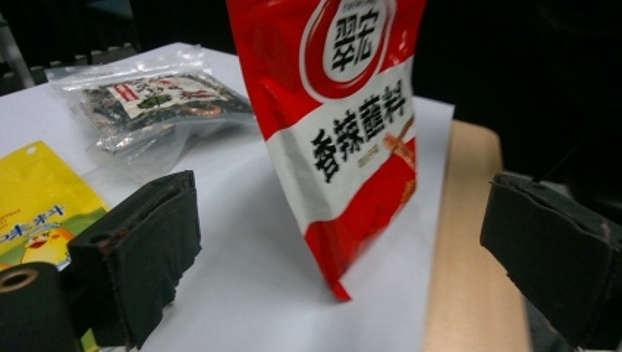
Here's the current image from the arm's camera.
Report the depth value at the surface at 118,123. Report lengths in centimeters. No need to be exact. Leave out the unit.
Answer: 28
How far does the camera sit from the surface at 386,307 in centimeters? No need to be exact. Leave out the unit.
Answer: 21
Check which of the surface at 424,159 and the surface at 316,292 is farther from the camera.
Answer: surface at 424,159
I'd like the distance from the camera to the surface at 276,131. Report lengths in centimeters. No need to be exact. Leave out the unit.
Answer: 15
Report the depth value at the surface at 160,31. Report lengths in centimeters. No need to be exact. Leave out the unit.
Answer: 128
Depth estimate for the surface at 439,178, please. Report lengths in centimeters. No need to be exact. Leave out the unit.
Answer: 33
